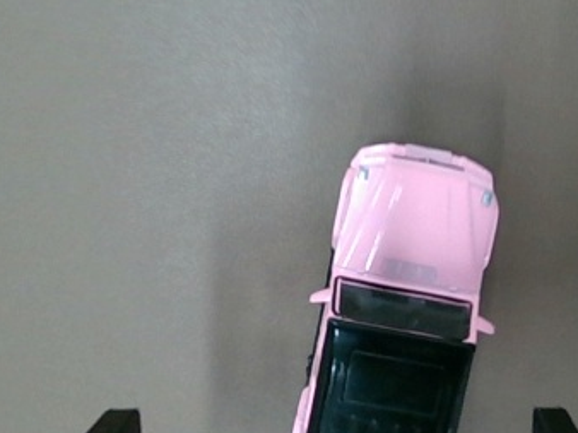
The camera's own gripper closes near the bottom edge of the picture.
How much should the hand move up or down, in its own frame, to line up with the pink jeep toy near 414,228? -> up 1.6 inches
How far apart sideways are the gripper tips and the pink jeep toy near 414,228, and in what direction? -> right 0.8 inches
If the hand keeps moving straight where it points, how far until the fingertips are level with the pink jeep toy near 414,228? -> approximately 1.6 inches
